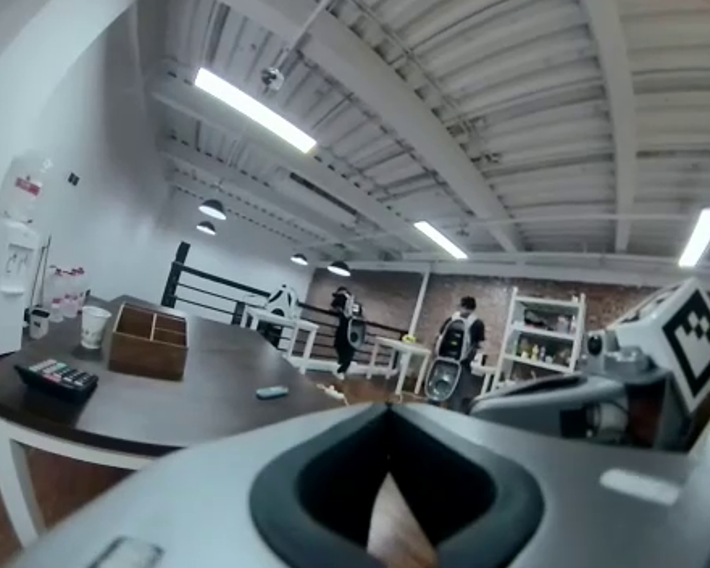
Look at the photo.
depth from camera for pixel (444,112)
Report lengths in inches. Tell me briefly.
In this image, the depth of pixel (444,112) is roughly 72.4 inches.
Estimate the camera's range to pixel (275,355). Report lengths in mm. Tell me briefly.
The range from the camera to pixel (275,355) is 1016 millimetres.
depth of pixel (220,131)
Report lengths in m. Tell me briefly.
Pixel (220,131) sits 3.083 metres from the camera.
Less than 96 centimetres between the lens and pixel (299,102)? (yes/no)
No
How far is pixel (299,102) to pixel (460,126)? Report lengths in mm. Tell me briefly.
As the crow flies, pixel (299,102) to pixel (460,126) is 1686 millimetres.
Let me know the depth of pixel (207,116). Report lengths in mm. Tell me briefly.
The depth of pixel (207,116) is 2374 millimetres.
